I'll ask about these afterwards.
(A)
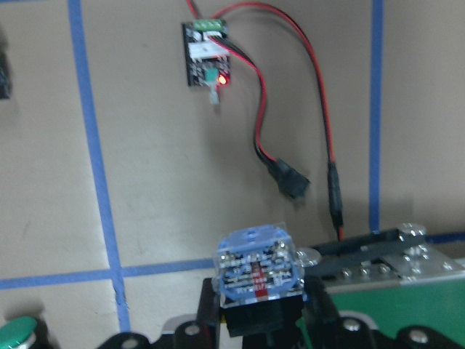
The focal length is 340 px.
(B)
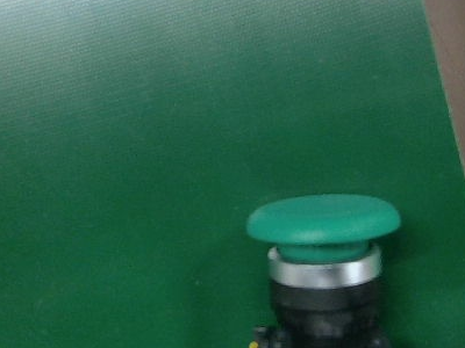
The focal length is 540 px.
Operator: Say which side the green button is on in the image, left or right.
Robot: Right.
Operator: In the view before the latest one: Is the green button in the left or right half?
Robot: Left.
